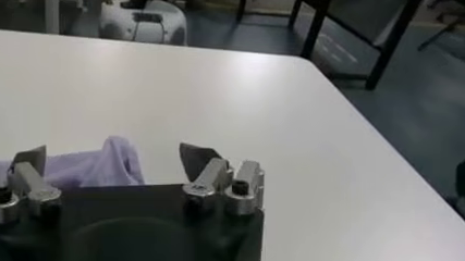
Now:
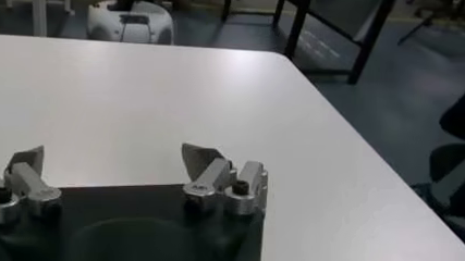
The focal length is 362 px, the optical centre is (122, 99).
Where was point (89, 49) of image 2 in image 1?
[100, 48]
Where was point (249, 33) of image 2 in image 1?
[265, 34]
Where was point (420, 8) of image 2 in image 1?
[443, 12]
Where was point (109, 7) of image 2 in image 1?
[122, 4]
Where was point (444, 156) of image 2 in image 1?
out of view
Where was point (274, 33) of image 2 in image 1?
[291, 35]
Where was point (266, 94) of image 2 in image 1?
[291, 101]
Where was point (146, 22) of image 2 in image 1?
[159, 20]
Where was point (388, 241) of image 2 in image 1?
out of view
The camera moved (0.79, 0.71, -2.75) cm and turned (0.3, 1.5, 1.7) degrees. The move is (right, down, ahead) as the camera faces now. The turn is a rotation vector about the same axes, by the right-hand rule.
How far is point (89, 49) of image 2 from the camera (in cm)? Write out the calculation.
Same point in image 1: (100, 48)
Lens distortion: small
Corrected for the turn = (100, 48) rotated by (-0.3, -1.5, -1.7) degrees = (89, 51)
Shift in y = 51 - 49 = 2 px, too small to triangulate
Depth: about 58.7 cm
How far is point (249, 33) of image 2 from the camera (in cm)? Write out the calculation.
Same point in image 1: (265, 34)
Lens distortion: small
Corrected for the turn = (265, 34) rotated by (-0.3, -1.5, -1.7) degrees = (252, 33)
Shift in x = 252 - 249 = 3 px, too small to triangulate
Depth: about 300.7 cm
